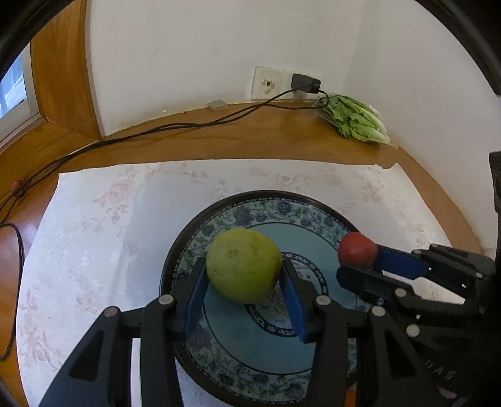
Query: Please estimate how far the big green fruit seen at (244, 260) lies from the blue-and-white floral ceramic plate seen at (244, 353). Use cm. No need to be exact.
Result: 7
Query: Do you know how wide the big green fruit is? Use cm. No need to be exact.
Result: 4
